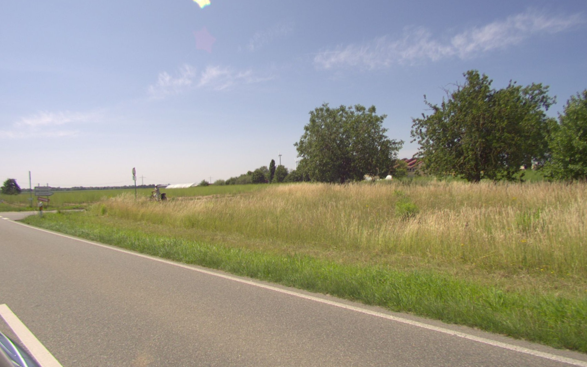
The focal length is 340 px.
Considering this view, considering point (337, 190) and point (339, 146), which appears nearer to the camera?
point (337, 190)

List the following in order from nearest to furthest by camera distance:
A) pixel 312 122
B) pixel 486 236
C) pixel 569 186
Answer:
pixel 486 236, pixel 569 186, pixel 312 122

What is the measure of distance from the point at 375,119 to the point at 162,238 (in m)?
22.5

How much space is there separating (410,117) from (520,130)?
21.9 feet

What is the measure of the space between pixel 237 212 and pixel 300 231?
5.93m

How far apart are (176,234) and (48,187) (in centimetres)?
2635

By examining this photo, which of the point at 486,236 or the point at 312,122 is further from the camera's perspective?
the point at 312,122

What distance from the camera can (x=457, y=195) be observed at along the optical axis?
17170 mm

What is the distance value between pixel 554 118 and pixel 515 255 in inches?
598

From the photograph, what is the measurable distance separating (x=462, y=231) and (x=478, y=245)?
5.38ft

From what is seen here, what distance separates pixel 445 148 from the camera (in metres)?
22.6

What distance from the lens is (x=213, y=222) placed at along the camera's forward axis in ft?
43.6

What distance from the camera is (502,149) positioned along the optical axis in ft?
68.6

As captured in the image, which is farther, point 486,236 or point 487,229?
point 487,229

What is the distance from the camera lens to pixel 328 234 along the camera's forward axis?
971cm

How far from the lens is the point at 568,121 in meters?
17.6

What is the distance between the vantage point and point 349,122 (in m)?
30.8

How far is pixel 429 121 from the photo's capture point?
2381 cm

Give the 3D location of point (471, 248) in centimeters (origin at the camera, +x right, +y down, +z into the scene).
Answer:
(391, 139, 756)

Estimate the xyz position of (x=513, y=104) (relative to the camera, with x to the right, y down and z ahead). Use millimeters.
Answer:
(12086, -4232, 18965)

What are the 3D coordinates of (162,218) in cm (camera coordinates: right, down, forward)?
(-626, 165, 1640)

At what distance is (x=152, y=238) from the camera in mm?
10385

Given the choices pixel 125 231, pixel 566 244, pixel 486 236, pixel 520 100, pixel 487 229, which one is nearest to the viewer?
pixel 566 244
